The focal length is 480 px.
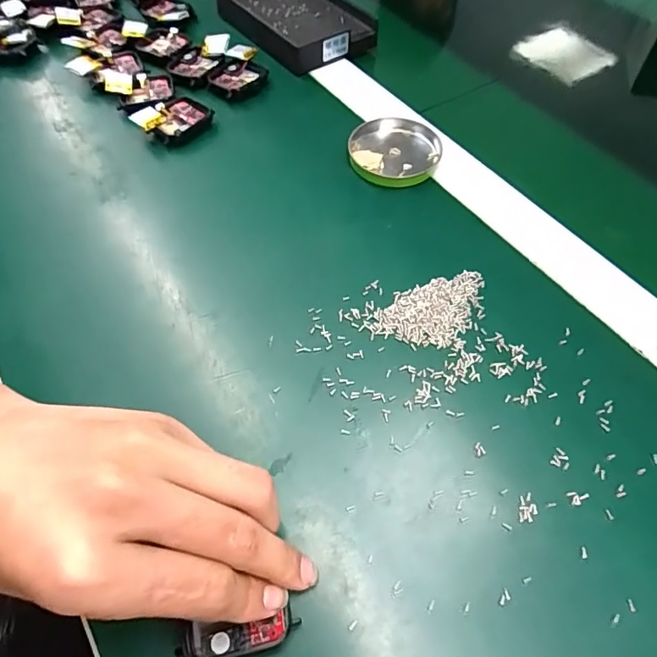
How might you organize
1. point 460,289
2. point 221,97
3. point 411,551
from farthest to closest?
point 221,97 → point 460,289 → point 411,551

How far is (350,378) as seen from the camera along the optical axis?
25.8cm

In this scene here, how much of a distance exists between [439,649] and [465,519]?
0.174ft

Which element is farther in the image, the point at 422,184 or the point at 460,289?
the point at 422,184

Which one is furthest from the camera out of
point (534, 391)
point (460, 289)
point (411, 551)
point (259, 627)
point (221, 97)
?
point (221, 97)

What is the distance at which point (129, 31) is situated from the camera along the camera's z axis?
16.82 inches

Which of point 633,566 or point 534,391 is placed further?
point 534,391

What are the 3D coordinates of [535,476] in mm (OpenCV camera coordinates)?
(100, 71, 230)

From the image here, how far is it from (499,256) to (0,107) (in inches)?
16.40

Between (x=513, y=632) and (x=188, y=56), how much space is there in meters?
0.461

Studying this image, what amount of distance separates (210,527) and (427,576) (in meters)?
0.104

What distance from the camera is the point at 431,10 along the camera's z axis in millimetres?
1252

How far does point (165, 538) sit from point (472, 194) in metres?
0.286

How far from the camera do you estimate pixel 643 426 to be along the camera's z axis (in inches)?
9.55

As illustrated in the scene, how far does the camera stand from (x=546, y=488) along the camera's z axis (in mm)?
228

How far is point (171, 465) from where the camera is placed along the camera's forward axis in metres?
0.163

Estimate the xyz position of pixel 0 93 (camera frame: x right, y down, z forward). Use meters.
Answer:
(-0.278, -0.199, 0.406)

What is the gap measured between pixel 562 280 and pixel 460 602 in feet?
0.629

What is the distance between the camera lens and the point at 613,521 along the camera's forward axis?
0.720 feet

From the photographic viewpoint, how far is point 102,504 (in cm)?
14.1

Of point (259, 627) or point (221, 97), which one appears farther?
point (221, 97)

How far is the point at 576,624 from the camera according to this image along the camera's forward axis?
19.8 centimetres

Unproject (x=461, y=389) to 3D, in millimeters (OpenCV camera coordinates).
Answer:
(71, 33, 255)
